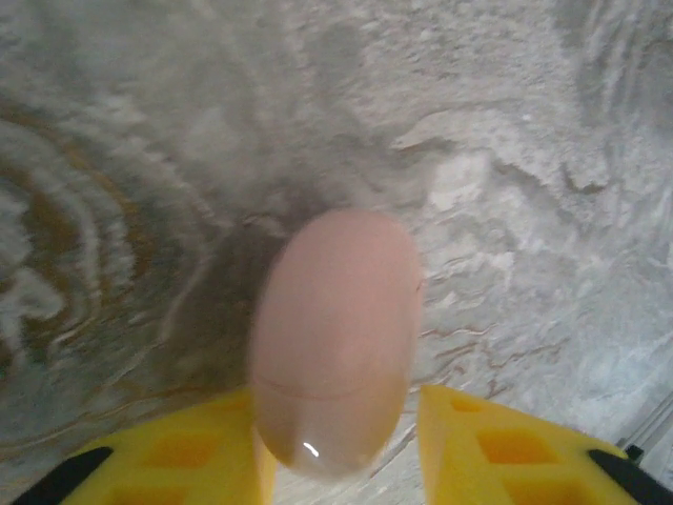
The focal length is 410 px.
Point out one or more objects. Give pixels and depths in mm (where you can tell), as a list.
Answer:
- pink charging case (337,337)
- marble table (547,158): 134 mm

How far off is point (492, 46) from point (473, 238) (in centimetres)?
5.2

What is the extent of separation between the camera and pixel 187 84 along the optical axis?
0.07 meters

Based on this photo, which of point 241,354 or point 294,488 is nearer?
point 241,354

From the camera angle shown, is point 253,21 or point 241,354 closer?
point 253,21

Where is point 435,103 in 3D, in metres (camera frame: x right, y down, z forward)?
(0.022, -0.035, 0.098)

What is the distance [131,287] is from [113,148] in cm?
2.4

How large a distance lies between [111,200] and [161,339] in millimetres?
28

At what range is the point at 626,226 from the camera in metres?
0.20

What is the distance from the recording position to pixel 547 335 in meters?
0.18

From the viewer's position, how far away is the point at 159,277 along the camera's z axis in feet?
0.24

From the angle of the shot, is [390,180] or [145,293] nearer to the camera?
[145,293]

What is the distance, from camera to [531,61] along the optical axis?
0.11 meters

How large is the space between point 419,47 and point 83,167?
0.229ft

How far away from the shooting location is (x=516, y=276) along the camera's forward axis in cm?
14.8

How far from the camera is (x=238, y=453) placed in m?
0.06

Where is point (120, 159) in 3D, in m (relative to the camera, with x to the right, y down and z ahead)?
(-0.034, -0.014, 0.063)

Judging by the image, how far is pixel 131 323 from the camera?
7.3cm
